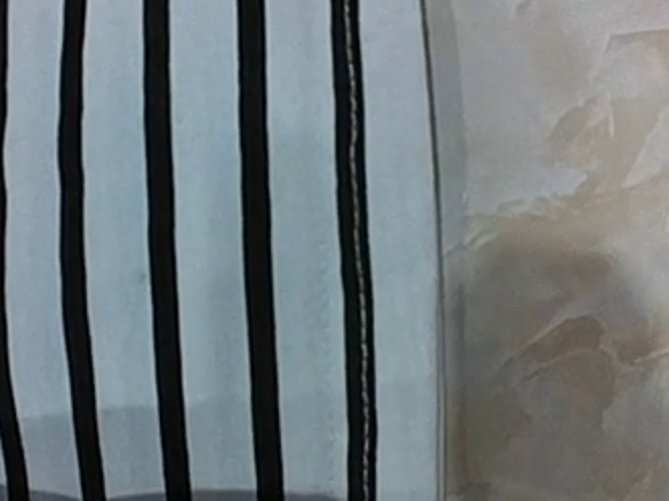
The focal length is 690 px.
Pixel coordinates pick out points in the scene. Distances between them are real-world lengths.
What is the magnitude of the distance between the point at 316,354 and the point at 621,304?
5.8cm

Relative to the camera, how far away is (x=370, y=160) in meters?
0.12

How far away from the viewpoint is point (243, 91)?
12.5cm

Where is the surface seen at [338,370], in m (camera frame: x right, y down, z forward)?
(0.001, 0.022, 0.124)

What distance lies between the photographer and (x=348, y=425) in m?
0.12

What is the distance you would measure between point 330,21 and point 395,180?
0.03 metres

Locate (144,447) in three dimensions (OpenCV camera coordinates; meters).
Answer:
(-0.037, 0.038, 0.127)

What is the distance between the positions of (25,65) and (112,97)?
22 millimetres

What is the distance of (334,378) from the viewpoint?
0.12 metres

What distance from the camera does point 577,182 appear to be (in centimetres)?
12.2

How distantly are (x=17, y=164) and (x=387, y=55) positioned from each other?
0.08 meters

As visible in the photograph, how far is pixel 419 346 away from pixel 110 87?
0.251 ft

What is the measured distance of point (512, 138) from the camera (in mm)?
122

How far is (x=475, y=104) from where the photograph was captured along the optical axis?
123 mm

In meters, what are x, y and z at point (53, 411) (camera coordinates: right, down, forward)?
(-0.057, 0.032, 0.128)

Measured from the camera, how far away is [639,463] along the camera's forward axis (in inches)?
4.73

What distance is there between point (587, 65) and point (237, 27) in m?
0.07

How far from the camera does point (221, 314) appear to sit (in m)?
0.13
